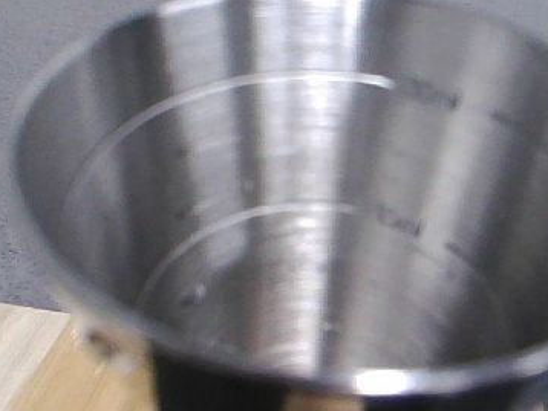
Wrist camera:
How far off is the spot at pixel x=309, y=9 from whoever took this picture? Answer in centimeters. 10.3 cm.
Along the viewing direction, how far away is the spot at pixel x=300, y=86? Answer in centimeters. I'd say 11.0 cm.
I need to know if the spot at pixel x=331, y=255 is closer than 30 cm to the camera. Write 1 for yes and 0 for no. 1
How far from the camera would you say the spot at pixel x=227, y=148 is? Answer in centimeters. Roughly 11.1 cm from the viewpoint.
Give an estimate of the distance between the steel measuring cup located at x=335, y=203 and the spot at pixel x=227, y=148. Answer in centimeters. Best guess: 2.1 cm.
